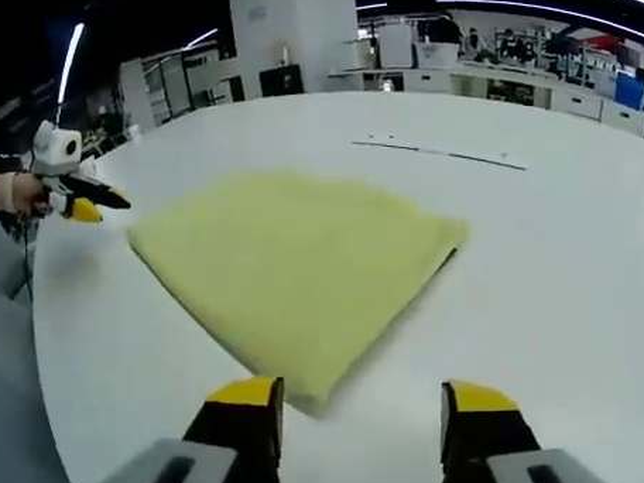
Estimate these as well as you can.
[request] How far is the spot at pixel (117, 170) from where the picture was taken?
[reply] 0.760 metres
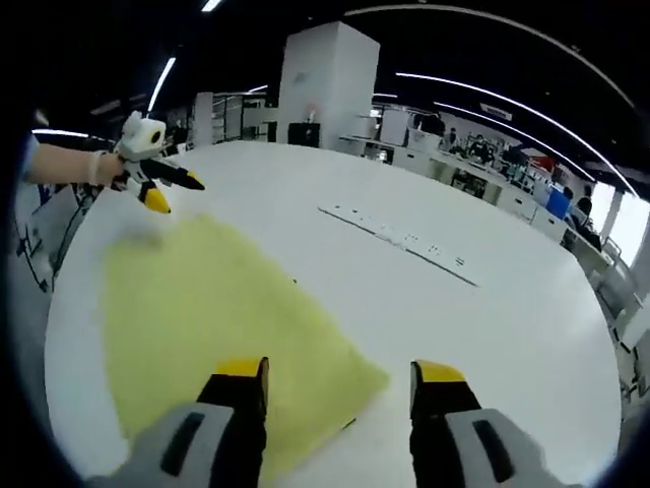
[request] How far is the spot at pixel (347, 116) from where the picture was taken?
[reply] 2.377 metres
